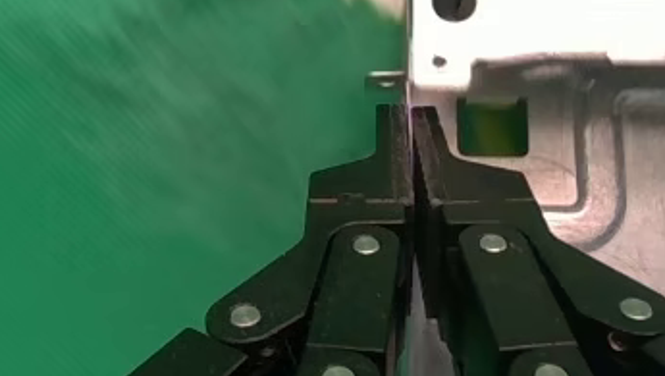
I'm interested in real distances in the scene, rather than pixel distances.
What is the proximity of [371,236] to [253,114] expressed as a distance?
7.0cm

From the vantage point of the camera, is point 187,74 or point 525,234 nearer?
point 525,234

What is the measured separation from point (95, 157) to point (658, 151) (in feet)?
0.377

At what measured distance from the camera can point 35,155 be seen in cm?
17.5

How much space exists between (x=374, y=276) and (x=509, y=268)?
0.056 ft

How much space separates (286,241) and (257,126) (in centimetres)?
2.5

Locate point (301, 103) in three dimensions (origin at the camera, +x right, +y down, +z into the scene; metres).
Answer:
(-0.007, -0.018, 0.181)

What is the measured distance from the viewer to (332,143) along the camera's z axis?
182 millimetres

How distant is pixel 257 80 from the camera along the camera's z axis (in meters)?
0.180

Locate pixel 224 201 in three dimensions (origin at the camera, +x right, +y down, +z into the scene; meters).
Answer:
(-0.023, 0.003, 0.181)

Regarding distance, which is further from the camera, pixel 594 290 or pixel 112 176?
pixel 112 176

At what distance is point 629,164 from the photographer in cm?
16.6

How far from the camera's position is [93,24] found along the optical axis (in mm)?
175

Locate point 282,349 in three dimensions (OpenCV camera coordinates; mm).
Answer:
(-6, 19, 100)

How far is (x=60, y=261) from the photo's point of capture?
0.177m

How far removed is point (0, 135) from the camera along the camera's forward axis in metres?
0.174

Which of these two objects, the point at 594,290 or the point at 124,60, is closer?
the point at 594,290

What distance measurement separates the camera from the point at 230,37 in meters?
0.178

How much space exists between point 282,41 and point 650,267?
0.290ft

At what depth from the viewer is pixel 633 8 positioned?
6.18 inches
